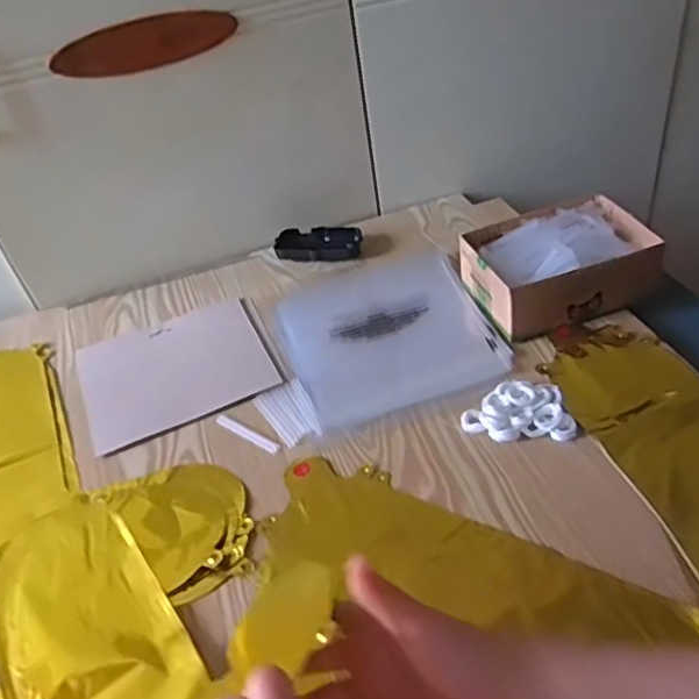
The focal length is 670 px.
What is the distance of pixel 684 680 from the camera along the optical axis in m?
0.356

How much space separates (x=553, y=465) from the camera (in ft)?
1.936

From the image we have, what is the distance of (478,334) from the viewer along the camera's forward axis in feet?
2.386

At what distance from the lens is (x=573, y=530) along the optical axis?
0.538 meters

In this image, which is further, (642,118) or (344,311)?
(642,118)

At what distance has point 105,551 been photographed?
1.920 feet

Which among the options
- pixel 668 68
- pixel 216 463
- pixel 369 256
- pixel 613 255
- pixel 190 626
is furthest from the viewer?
pixel 668 68

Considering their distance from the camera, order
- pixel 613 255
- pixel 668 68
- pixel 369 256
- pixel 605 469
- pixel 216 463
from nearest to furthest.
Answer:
1. pixel 605 469
2. pixel 216 463
3. pixel 613 255
4. pixel 369 256
5. pixel 668 68

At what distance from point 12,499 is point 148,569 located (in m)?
0.173

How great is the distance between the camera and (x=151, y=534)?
593mm

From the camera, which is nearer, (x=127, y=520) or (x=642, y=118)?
(x=127, y=520)

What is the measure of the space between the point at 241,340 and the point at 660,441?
0.456 metres

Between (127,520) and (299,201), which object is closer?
(127,520)

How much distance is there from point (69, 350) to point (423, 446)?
44.4cm

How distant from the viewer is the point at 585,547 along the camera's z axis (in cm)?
52.8

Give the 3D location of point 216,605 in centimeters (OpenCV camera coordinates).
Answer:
(-10.3, 20.2, 53.4)

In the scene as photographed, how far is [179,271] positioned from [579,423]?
565mm

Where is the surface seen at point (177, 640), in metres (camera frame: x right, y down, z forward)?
(-0.128, 0.219, 0.513)

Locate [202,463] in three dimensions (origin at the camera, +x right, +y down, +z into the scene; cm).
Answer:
(-13.9, 10.9, 65.1)

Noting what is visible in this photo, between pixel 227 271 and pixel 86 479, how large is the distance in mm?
336

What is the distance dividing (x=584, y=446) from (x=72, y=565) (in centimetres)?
45.6

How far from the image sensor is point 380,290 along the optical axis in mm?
812

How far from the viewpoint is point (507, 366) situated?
686 mm
